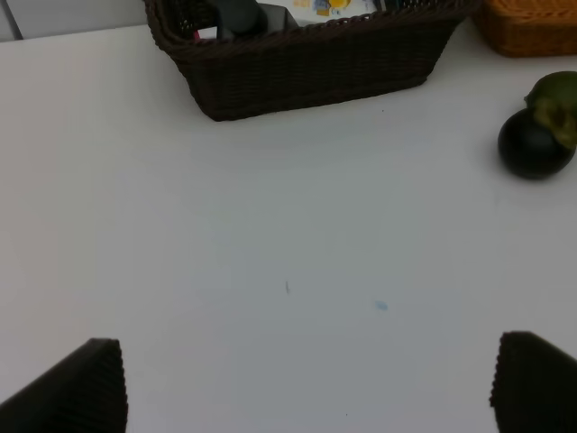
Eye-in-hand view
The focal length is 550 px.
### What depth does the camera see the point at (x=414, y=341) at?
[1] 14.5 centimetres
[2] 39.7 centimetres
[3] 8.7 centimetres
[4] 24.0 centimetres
2

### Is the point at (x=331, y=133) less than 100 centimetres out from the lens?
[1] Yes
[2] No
1

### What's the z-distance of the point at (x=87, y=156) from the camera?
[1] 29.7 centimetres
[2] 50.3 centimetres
2

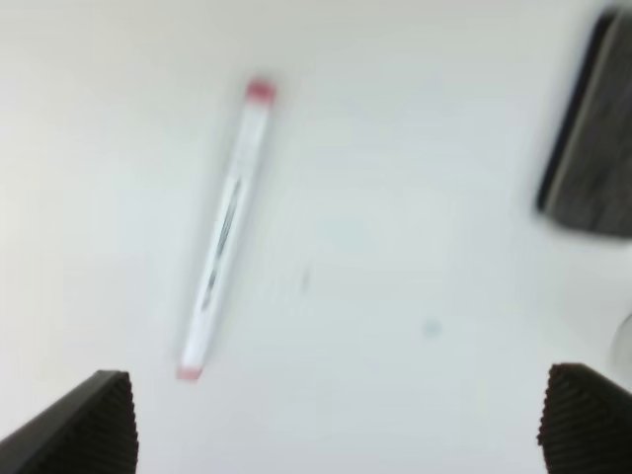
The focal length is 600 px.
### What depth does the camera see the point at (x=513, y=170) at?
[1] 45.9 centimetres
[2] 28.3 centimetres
2

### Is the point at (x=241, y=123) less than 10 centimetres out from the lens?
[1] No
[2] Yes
1

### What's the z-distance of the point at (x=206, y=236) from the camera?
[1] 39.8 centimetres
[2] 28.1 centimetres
2

